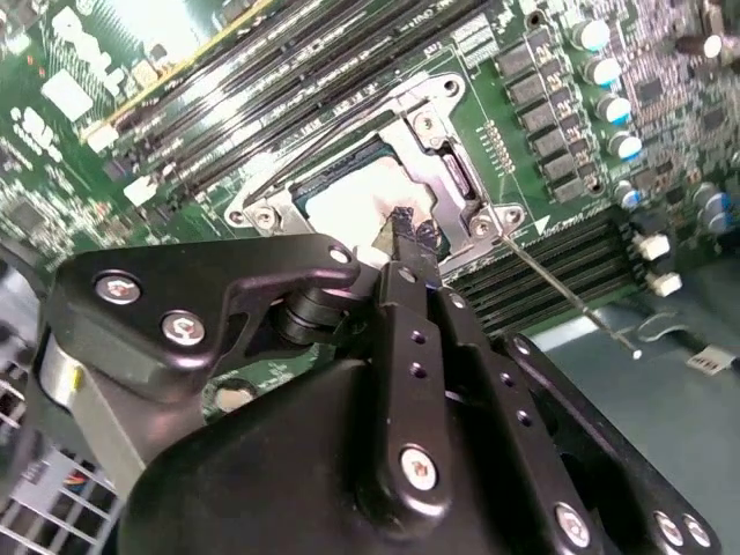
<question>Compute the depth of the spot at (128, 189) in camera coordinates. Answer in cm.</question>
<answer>15.8 cm</answer>
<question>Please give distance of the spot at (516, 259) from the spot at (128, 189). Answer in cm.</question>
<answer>14.9 cm</answer>
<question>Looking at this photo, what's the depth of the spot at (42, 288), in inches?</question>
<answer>7.5 in</answer>
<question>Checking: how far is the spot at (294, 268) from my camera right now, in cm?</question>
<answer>9.9 cm</answer>
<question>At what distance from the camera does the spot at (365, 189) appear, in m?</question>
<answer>0.166 m</answer>
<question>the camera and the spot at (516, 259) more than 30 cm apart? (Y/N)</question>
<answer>N</answer>
